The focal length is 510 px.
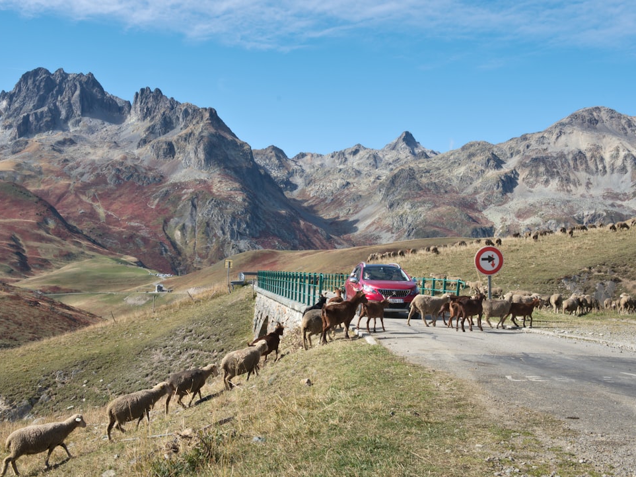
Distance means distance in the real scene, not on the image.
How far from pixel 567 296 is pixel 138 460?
2679 cm

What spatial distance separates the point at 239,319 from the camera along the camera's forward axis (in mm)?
34628

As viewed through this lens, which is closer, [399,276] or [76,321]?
[399,276]

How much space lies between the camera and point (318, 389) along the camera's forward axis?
8.92 metres

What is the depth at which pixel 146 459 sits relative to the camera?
6.87 meters

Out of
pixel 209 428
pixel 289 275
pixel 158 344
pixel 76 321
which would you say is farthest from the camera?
pixel 76 321

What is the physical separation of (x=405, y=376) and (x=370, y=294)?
9418mm

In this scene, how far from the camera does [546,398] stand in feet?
24.6

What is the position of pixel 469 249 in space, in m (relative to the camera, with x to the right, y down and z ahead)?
(13.00, 0.94, 43.83)

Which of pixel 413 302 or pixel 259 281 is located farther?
pixel 259 281

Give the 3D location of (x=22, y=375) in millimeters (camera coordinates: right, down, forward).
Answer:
(-17201, 7973, 29104)

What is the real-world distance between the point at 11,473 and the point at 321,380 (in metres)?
7.60

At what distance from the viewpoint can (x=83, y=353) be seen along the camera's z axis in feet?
107

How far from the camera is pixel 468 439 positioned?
5.80 metres

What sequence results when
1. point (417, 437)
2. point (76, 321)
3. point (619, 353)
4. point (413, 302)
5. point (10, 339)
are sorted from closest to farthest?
point (417, 437) < point (619, 353) < point (413, 302) < point (10, 339) < point (76, 321)

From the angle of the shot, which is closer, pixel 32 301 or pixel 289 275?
pixel 289 275

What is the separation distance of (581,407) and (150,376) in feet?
84.0

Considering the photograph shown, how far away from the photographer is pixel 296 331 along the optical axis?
18626 mm

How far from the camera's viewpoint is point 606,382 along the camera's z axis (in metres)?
8.76

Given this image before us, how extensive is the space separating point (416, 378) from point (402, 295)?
10.4m

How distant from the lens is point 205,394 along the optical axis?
49.6 feet

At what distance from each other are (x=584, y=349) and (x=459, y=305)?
4.28m

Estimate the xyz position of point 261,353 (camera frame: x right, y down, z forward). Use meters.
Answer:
(-1.68, 3.41, 14.96)
